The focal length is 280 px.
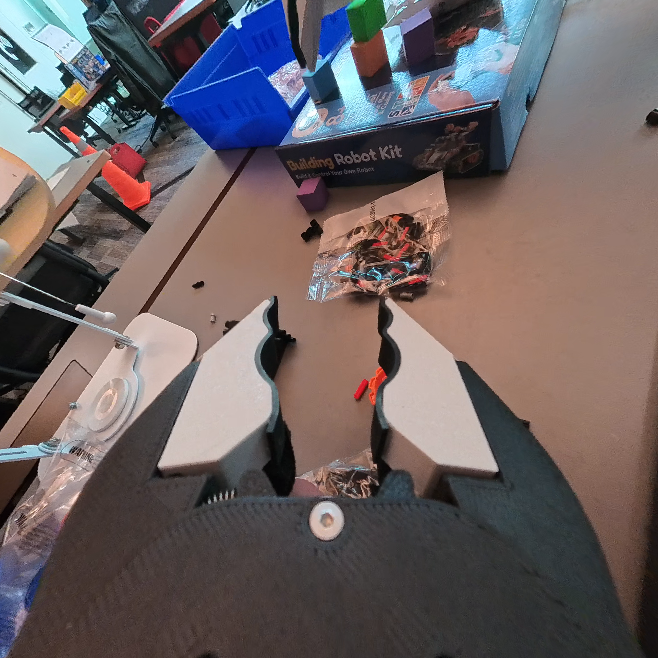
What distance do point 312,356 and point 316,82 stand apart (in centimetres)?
30.0

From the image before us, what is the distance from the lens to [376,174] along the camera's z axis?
0.289 metres

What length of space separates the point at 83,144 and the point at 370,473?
3.387 m

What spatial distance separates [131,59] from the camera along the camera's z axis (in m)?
2.706

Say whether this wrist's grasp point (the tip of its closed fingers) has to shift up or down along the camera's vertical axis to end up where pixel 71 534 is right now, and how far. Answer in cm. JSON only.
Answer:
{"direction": "down", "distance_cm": 5.3}

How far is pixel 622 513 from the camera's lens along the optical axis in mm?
128

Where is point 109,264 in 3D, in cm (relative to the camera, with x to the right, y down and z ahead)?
(-197.6, -57.9, 248.9)

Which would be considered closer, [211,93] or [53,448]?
[53,448]

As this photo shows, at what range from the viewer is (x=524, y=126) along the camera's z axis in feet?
0.824

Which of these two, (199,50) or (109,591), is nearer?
(109,591)

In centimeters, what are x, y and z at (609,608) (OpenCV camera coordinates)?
(4.3, 4.3, 4.3)

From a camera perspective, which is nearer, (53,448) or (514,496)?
(514,496)

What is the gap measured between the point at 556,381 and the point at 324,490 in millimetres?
153

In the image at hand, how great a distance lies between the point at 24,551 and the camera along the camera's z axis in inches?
9.39

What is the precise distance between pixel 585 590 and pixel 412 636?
1.21 inches

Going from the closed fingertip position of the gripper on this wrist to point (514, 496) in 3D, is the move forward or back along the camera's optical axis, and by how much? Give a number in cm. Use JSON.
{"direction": "back", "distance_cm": 9.5}

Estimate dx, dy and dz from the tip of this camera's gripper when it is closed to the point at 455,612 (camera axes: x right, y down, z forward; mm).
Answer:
(18, 56, -112)

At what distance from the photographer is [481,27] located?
0.241 meters

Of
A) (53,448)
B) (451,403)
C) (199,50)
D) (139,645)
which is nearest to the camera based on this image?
(139,645)

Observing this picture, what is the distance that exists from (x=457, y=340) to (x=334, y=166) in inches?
9.05

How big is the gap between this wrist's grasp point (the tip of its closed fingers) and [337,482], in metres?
0.113

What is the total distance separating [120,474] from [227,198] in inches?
18.31

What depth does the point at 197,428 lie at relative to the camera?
0.070 m

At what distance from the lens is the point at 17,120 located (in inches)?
171.77

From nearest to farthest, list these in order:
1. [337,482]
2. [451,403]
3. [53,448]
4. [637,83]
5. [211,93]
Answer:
[451,403] < [337,482] < [637,83] < [53,448] < [211,93]

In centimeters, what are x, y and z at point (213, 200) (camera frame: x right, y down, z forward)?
(-19.3, -21.5, 46.3)

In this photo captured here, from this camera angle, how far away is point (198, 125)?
498mm
